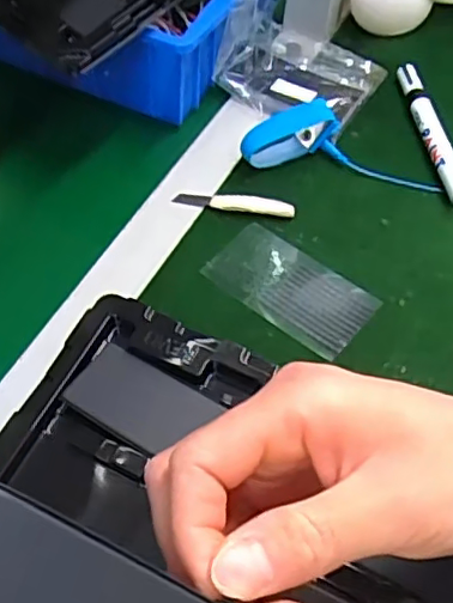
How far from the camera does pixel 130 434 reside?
1.057 feet

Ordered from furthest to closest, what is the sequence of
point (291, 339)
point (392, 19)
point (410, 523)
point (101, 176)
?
point (392, 19) → point (101, 176) → point (291, 339) → point (410, 523)

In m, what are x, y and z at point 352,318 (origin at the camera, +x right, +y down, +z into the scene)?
(0.081, 0.012, 0.446)

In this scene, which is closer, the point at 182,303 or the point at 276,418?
the point at 276,418

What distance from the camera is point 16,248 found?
512 mm

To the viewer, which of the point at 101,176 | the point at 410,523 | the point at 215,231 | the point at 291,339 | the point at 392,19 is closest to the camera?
the point at 410,523

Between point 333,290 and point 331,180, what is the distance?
0.10 m

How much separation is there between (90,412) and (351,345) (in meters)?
0.18

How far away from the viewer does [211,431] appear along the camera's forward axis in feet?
0.66

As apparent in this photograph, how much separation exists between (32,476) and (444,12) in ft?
1.72

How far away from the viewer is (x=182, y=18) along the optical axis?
1.656ft

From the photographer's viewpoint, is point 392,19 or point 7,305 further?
point 392,19

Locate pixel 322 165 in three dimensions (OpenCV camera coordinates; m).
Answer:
(0.072, -0.102, 0.517)

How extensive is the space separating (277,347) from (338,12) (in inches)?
13.83

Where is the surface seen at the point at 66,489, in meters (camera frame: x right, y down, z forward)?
(-0.077, 0.091, 0.314)

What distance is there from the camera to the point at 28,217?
515 mm

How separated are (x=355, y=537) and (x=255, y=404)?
4.6cm

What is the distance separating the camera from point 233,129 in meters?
0.54

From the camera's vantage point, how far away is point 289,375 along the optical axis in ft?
0.69

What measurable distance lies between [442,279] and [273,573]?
0.32 meters

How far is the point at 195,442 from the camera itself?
0.661 feet

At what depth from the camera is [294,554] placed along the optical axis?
18.7cm

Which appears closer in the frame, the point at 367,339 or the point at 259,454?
the point at 259,454
